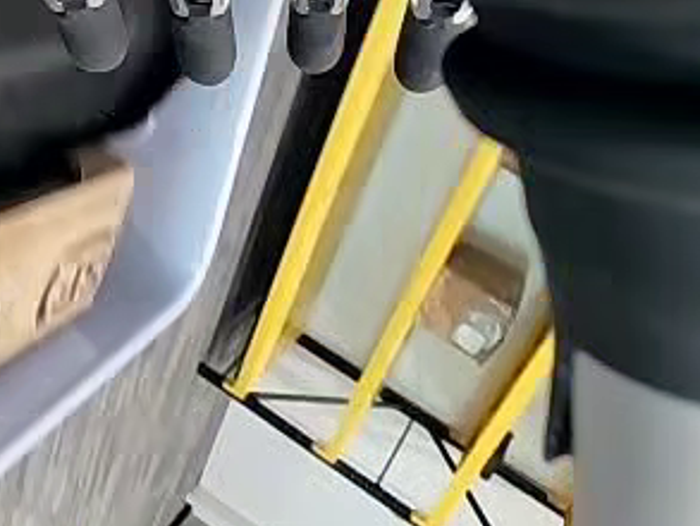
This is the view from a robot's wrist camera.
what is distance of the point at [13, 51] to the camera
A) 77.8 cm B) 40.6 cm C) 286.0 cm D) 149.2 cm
B
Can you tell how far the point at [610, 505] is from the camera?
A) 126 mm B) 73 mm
B
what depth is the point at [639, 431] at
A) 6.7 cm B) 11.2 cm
A
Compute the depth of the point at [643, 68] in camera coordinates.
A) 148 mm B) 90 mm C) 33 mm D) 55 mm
D
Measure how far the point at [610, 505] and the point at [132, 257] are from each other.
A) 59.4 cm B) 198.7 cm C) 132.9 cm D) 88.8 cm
A
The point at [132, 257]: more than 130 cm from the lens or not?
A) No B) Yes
A
